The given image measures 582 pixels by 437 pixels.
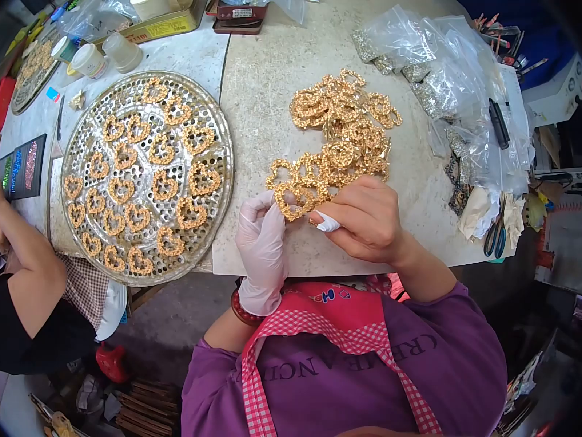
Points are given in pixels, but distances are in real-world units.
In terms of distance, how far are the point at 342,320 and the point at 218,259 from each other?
197 millimetres

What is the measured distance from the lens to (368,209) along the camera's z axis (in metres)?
0.207

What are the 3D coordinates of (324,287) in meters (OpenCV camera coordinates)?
(0.055, 0.110, 0.343)

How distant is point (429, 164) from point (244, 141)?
32.6 centimetres

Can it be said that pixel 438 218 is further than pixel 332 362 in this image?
Yes

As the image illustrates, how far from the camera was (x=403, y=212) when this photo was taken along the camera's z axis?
0.347m

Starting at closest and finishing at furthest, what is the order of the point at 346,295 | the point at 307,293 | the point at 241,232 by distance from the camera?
the point at 241,232 < the point at 346,295 < the point at 307,293

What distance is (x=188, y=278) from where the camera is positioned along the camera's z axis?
1.056m

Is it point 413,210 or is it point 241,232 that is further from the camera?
point 413,210

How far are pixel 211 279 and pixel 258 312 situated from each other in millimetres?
903

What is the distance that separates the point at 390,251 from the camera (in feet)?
0.731

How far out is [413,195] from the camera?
34.6cm

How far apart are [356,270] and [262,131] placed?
0.258 metres

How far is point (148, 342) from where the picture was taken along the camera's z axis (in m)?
1.032

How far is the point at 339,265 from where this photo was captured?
33.8 centimetres

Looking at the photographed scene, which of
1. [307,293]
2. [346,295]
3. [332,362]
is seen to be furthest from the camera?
[307,293]

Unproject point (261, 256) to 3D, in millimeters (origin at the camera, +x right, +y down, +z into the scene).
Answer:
(-34, 43, 255)

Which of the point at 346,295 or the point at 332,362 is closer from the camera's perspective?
the point at 332,362

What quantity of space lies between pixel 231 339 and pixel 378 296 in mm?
243

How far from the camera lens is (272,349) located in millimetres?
249

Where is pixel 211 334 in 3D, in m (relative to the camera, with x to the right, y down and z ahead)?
(-0.141, 0.210, 0.349)

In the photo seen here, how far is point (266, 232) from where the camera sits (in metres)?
0.255

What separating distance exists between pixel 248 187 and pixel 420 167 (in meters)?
0.296
